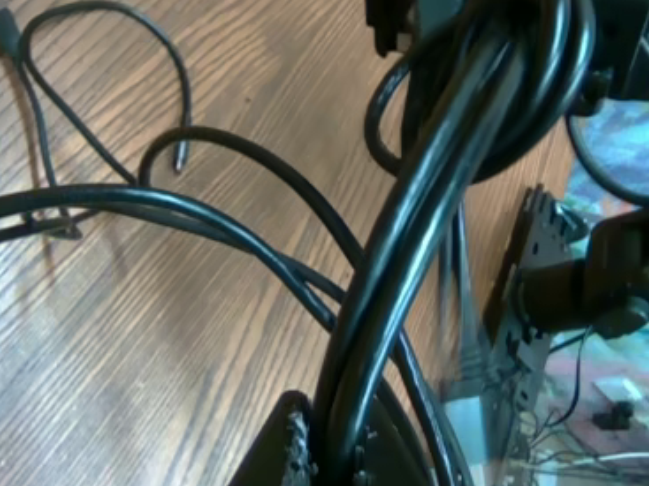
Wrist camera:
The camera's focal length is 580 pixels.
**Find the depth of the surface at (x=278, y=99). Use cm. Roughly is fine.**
About 47 centimetres

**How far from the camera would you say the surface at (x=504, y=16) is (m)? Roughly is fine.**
About 0.09 metres

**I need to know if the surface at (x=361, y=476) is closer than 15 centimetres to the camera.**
Yes

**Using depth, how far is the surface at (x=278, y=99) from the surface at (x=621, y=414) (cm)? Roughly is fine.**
About 164 centimetres

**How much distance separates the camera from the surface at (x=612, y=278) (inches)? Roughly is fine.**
About 18 inches

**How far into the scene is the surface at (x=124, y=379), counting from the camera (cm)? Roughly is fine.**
About 35 centimetres

